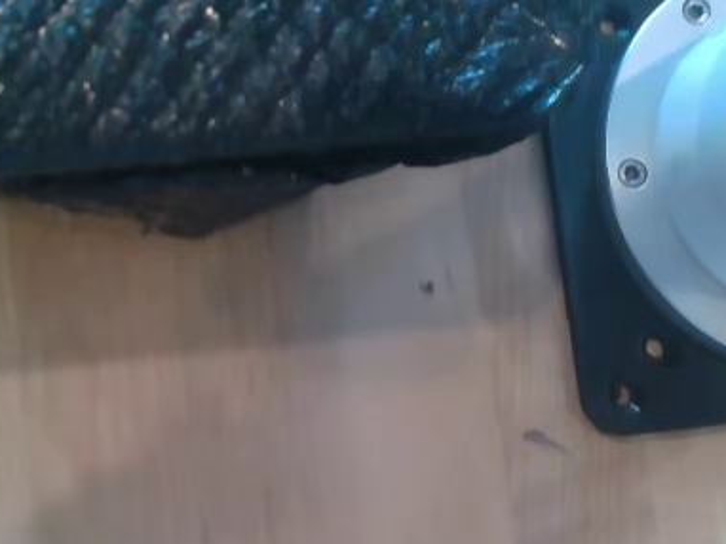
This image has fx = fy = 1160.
Prompt: Which is at less depth: the surface at x=12, y=347 or the surface at x=50, y=58?
1) the surface at x=50, y=58
2) the surface at x=12, y=347
Response: 1

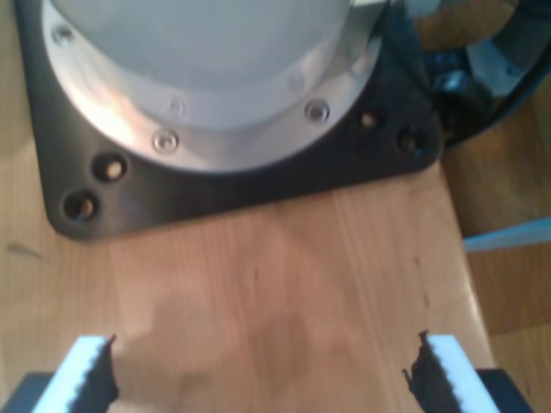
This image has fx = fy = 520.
Prompt: Which is at less depth: the wooden table at x=284, y=285 or the surface at x=227, y=129?
1) the surface at x=227, y=129
2) the wooden table at x=284, y=285
Response: 1

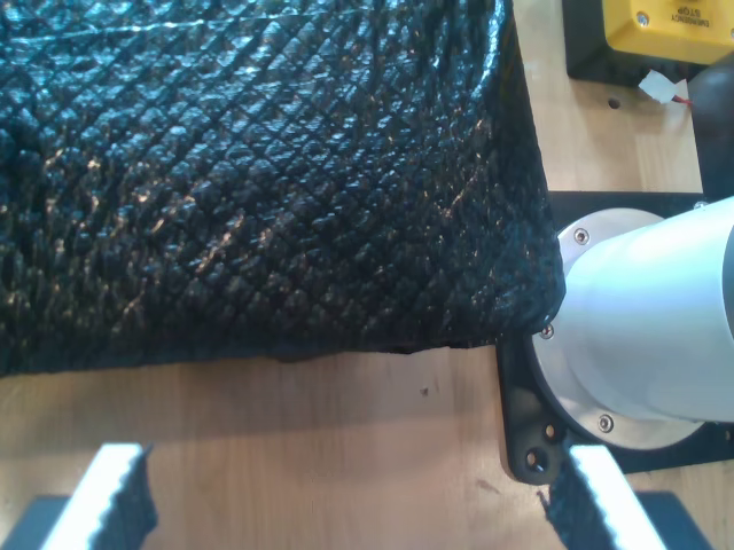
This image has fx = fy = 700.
Prompt: Which is at less depth: the yellow box at x=671, y=28 or the surface at x=637, y=295?
1) the yellow box at x=671, y=28
2) the surface at x=637, y=295
Response: 2

